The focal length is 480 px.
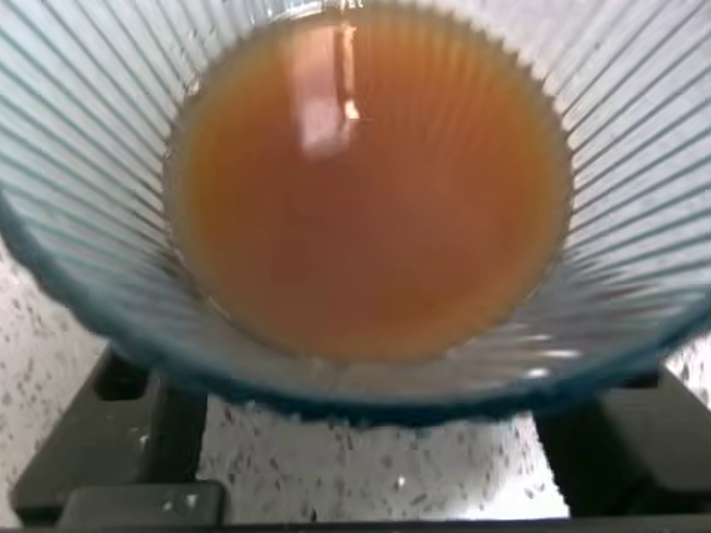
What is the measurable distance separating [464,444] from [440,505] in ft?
0.058

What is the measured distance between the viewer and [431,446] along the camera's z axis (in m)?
0.139

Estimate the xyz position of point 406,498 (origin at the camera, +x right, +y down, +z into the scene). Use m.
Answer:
(0.014, 0.065, 0.136)

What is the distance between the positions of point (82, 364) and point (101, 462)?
0.290ft

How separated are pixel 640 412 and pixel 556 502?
71 millimetres

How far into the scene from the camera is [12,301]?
145 mm

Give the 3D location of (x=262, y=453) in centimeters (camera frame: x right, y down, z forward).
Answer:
(-2.7, 5.4, 13.7)

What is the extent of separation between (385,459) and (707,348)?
0.327 ft

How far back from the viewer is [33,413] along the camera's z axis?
137 mm

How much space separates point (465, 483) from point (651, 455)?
0.074 meters

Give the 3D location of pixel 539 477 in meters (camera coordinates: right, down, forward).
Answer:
(0.051, 0.059, 0.138)

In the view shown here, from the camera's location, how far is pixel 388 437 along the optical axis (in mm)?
139

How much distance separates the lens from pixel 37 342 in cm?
14.2

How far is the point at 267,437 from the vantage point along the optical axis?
138mm

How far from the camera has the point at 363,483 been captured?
0.447ft

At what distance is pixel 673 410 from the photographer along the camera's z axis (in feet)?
0.262

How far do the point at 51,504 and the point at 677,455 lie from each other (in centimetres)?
8.9

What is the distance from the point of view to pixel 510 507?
0.446ft
